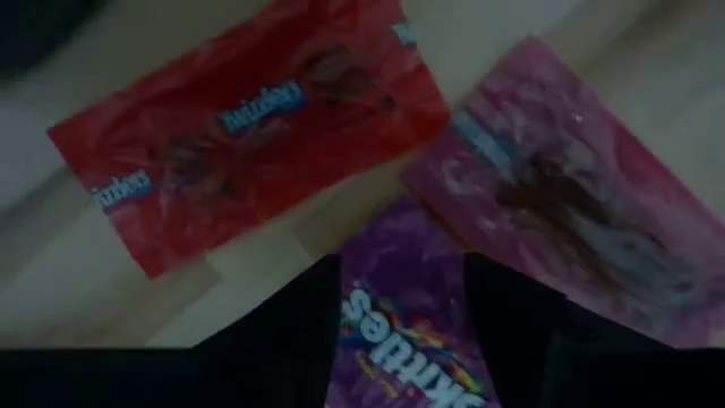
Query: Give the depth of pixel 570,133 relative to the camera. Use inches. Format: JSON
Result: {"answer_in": 4.5}
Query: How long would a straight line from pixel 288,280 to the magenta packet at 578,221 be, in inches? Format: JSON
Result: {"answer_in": 3.8}
